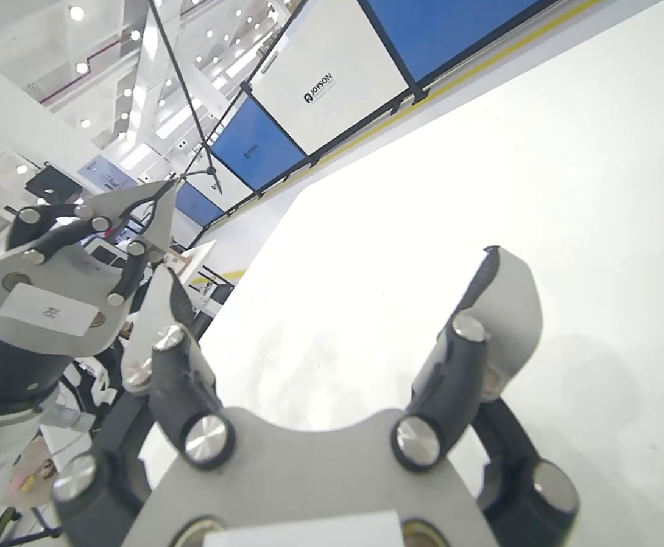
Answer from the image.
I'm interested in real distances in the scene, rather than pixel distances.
The direct distance between the spot at (150,27) and the spot at (260,123) works out to 15.3 feet.
In this image, the depth of the spot at (159,140) is roughly 17.8 feet.
The range from the camera to the spot at (260,123) is 8.9 feet.
The z-distance from the camera to the spot at (323,56) is 6.7 feet.
The spot at (150,27) sits 15.5 feet from the camera.
